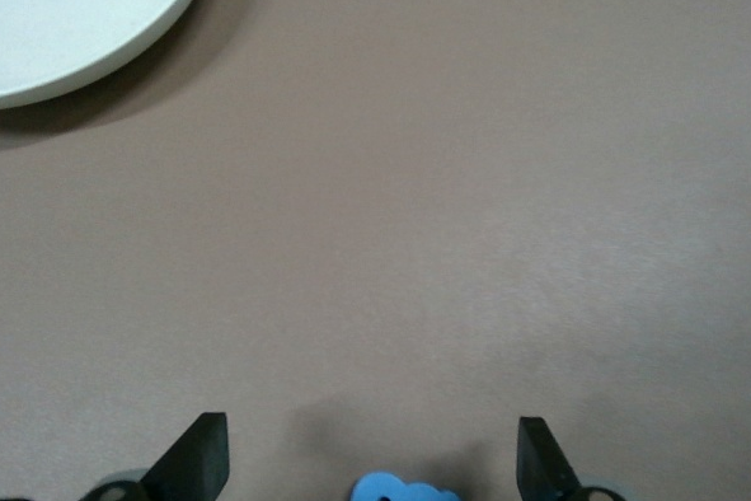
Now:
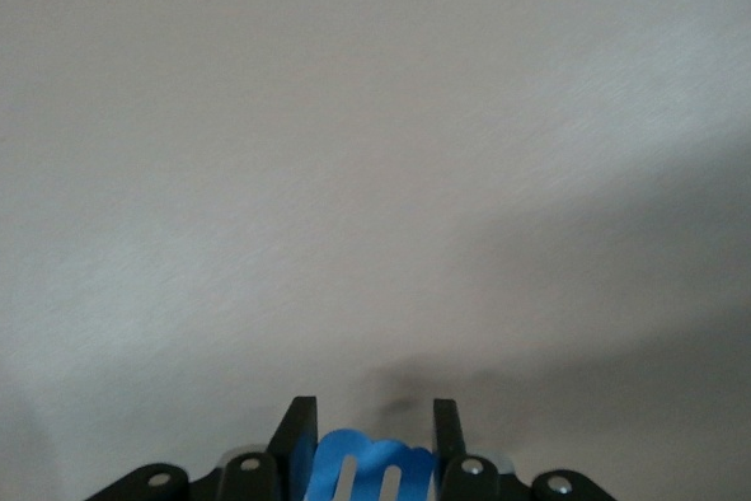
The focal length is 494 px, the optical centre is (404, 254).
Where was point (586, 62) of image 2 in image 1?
[67, 422]
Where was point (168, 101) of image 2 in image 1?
out of view
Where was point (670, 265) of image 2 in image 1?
out of view
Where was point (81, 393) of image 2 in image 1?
out of view
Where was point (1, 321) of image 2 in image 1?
out of view
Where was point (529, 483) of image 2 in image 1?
on the gripper
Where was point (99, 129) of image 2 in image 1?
out of view
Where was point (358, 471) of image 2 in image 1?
moved
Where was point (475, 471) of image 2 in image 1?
on the gripper
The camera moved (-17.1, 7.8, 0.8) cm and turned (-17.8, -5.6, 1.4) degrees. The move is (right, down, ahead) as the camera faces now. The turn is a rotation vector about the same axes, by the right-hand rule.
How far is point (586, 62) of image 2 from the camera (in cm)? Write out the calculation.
Match in image 1: (67, 422)
Lens distortion: small
With the camera's turn undone = (67, 422) rotated by (17.8, 5.6, -1.4) degrees = (151, 264)
Shift in x = 151 - 586 = -435 px
Pixels from centre = 151 - 404 = -253 px
Depth = (focal length * move right - pixels from centre * move ahead) / shift = (494 * (-17.1) - (-253) * 0.8) / (-435) = (-8447.4 - (-202.4)) / (-435) = -8245 / (-435) = 19.0 cm
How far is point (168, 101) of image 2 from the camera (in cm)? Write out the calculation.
Match in image 1: out of view, so can't triangulate
Depth by eye ~ 19.9 cm
